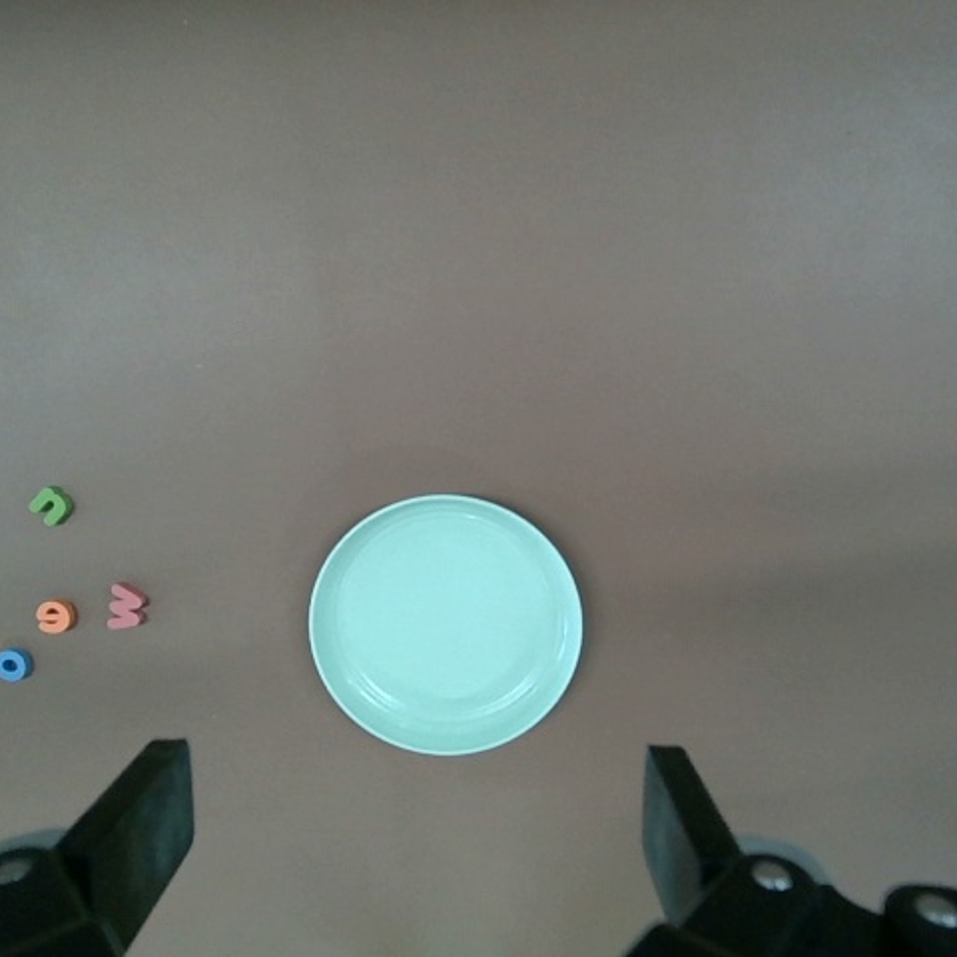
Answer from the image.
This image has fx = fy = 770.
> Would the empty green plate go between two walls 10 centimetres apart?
no
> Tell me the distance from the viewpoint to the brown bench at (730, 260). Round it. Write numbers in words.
fifty-three centimetres
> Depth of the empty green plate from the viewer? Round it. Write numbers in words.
fifty-eight centimetres
